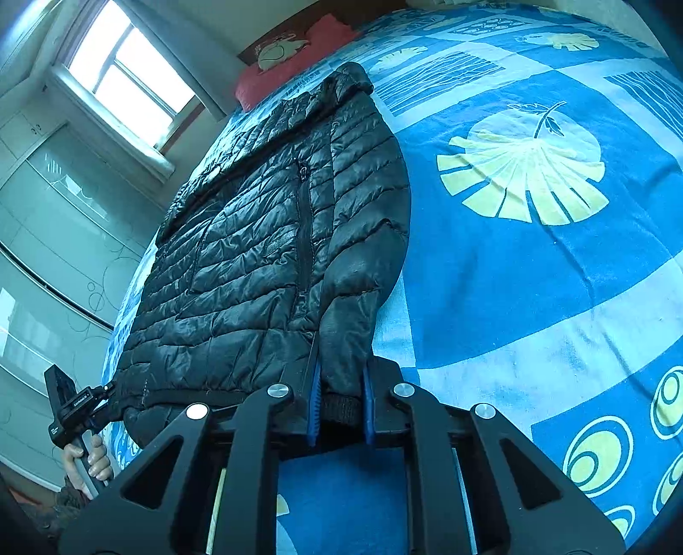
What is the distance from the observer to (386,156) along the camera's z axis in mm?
179

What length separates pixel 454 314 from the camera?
110mm

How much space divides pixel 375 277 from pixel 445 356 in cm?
4.8

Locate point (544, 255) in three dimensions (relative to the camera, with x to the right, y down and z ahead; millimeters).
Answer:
(95, -10, 96)

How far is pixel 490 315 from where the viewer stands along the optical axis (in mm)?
100

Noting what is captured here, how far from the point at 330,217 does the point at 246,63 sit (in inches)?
75.58

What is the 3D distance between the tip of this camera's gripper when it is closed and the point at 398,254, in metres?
0.055

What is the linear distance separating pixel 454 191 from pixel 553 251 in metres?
0.073

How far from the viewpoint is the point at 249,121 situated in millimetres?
926

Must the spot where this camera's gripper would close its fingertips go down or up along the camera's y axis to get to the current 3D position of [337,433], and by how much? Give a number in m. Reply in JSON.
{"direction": "down", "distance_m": 0.026}

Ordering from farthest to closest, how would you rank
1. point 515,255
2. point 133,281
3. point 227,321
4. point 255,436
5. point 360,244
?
point 133,281
point 227,321
point 360,244
point 515,255
point 255,436

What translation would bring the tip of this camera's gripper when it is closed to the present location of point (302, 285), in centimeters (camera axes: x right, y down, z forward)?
(-2.7, -3.0, 4.0)

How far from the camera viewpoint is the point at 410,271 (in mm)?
136

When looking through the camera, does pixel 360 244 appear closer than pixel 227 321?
Yes

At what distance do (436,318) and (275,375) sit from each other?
0.088 m

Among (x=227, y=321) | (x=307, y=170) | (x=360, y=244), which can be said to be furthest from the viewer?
(x=307, y=170)

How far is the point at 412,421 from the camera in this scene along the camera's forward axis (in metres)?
0.062

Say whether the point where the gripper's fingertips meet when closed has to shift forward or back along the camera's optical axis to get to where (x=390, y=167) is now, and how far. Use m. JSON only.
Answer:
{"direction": "forward", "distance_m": 0.038}

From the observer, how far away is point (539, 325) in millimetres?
85

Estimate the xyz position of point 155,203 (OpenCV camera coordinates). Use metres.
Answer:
(-1.941, -0.751, 2.150)

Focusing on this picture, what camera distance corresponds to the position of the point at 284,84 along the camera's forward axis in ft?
3.552

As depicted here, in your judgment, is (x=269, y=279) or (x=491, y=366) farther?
(x=269, y=279)

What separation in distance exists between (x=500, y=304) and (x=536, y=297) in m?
0.018

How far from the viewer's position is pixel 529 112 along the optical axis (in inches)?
5.42

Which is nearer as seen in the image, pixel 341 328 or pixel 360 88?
pixel 341 328

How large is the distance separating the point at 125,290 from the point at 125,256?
32.1 cm

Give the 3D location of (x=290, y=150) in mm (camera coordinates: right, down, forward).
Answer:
(-68, -166, 317)
